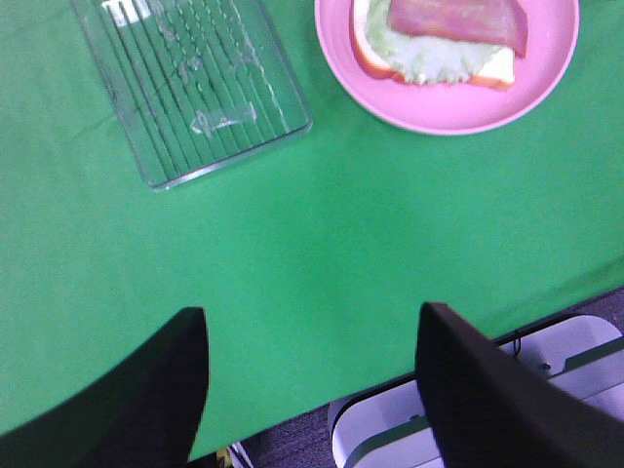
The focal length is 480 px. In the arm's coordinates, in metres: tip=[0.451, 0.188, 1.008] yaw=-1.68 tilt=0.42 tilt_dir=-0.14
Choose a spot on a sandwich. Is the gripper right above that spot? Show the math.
Sandwich: pixel (406, 41)
Spot straight below the gripper: (297, 269)
Gap right in the picture ≈ 0.084 m
Gap up in the picture ≈ 0.185 m
Picture right, in the arm's axes = (cos(yaw), sin(yaw)) = (cos(-1.68), sin(-1.68)) = (-0.109, -0.994)
Picture up, in the arm's axes = (-sin(yaw), cos(yaw)) = (0.994, -0.109)
Move = gap right × picture right + gap up × picture up = 0.084 × (-0.109, -0.994) + 0.185 × (0.994, -0.109) = (0.175, -0.104) m
Goal = tip + move = (0.451, 0.188) + (0.175, -0.104) = (0.626, 0.084) m
Distance to move = √(0.175² + (-0.104)²) = 0.204 m
Lined up (within 0.02 m)? 0.204 ≥ 0.02, so no
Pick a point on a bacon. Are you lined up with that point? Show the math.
Bacon: pixel (490, 21)
Spot straight below the gripper: (297, 269)
Gap right in the picture ≈ 0.148 m
Gap up in the picture ≈ 0.198 m
Picture right, in the arm's axes = (cos(yaw), sin(yaw)) = (cos(-1.68), sin(-1.68)) = (-0.109, -0.994)
Picture up, in the arm's axes = (-sin(yaw), cos(yaw)) = (0.994, -0.109)
Move = gap right × picture right + gap up × picture up = 0.148 × (-0.109, -0.994) + 0.198 × (0.994, -0.109) = (0.181, -0.169) m
Goal = tip + move = (0.451, 0.188) + (0.181, -0.169) = (0.632, 0.019) m
Distance to move = √(0.181² + (-0.169)²) = 0.248 m
Lined up (within 0.02 m)? 0.248 ≥ 0.02, so no
